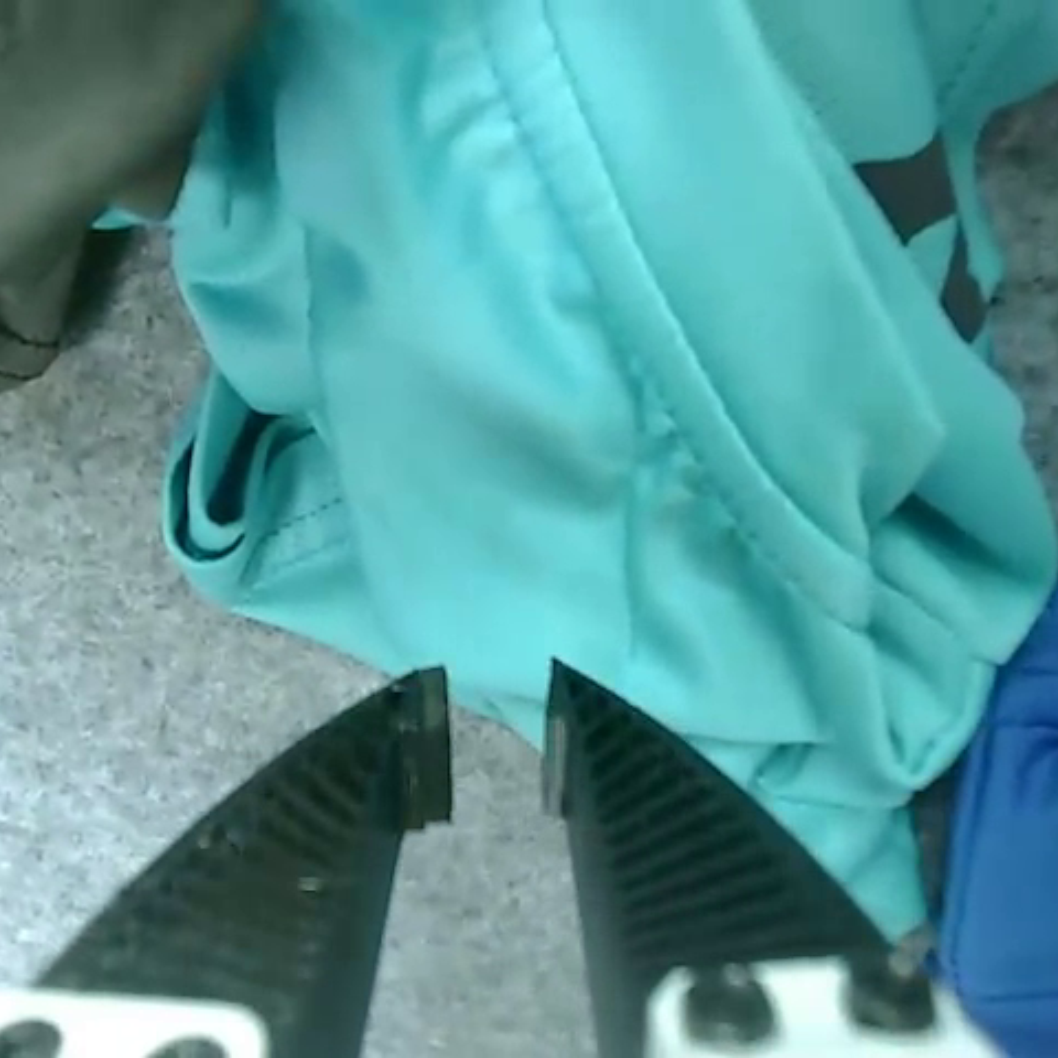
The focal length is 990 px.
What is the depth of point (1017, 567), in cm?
13.1
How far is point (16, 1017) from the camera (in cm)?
7.3
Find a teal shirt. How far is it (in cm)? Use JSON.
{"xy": [594, 380], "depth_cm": 12.1}
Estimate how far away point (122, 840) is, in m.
0.190
